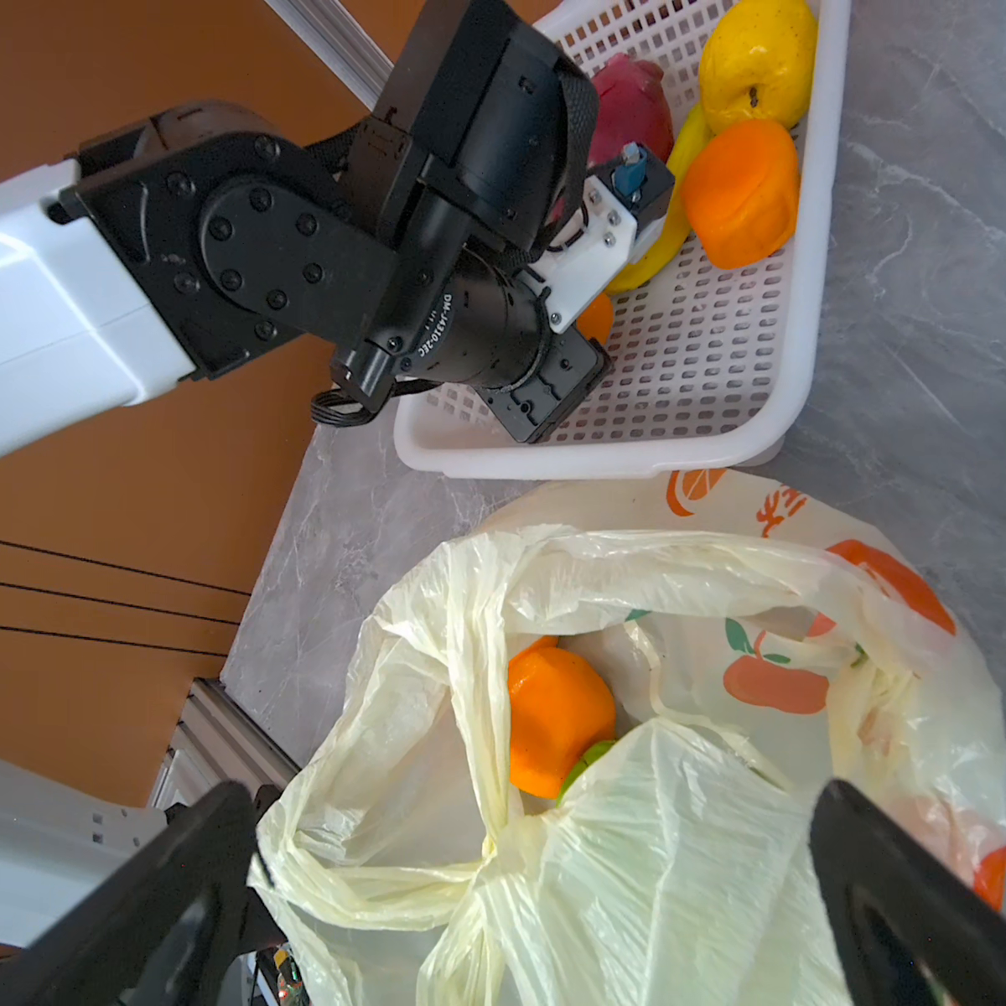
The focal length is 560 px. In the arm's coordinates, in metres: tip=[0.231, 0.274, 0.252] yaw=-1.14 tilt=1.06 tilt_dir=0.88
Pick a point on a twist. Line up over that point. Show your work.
Twist: pixel (500, 849)
Going straight down, the gripper lands at: (832, 780)
Error right in the image ≈ -0.082 m
Error up in the image ≈ -0.018 m
Image right, in the arm's axes = (cos(yaw), sin(yaw)) = (cos(-1.14), sin(-1.14)) = (0.418, -0.909)
Image up, in the arm's axes = (-sin(yaw), cos(yaw)) = (0.909, 0.418)
Move = error right * image right + error up * image up = -0.082 * (0.418, -0.909) + (-0.018) * (0.909, 0.418) = (-0.051, 0.067) m
Target = tip + move = (0.231, 0.274) + (-0.051, 0.067) = (0.180, 0.341) m
Length of the move = sqrt((-0.051)^2 + 0.067^2) = 0.084 m
Lined up to begin with (within 0.02 m)? 0.084 >= 0.02, so no
